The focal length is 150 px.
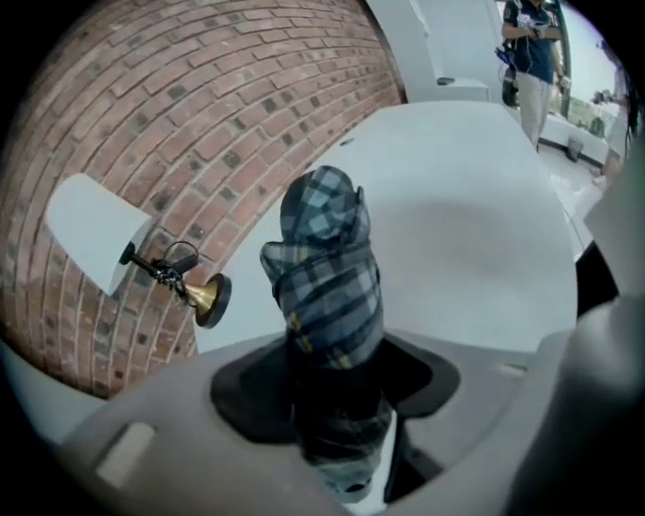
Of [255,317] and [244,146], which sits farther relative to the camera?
[244,146]

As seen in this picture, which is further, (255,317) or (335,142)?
(335,142)

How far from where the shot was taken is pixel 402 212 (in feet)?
0.716

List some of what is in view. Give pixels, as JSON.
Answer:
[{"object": "umbrella", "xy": [328, 267]}]

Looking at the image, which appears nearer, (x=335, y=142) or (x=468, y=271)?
(x=468, y=271)

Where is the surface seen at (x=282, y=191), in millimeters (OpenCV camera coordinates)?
(-140, -200, 441)

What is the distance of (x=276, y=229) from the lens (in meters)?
0.349

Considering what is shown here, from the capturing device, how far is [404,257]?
182 mm

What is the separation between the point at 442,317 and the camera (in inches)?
5.11

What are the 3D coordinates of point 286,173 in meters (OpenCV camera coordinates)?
(-0.127, -0.257, 0.432)

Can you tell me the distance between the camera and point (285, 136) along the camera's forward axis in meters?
0.383

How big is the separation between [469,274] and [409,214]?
11.9cm

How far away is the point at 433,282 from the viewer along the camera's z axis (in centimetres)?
15.1

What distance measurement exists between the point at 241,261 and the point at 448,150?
54.7 cm

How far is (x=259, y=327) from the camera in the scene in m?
0.226

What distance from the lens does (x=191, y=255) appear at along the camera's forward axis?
270 millimetres

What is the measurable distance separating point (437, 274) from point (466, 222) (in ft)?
0.301

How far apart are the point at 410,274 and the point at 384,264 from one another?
3.6 centimetres
